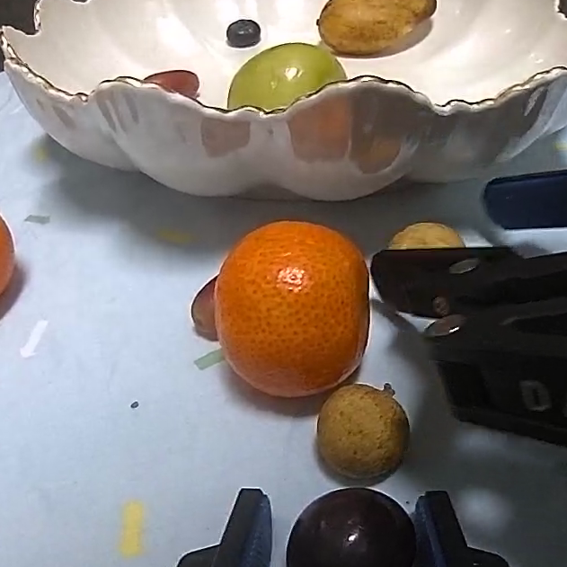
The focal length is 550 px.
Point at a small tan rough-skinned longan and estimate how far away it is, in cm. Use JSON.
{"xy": [363, 431], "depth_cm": 12.3}
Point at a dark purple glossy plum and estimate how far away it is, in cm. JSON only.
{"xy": [349, 557], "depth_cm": 10.0}
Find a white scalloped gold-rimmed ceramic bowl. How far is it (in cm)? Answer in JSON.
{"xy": [314, 153], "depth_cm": 14.7}
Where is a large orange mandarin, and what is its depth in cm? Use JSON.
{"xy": [293, 307], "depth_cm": 12.4}
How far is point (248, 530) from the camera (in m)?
0.101
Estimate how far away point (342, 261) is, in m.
0.132
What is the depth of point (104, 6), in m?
0.247
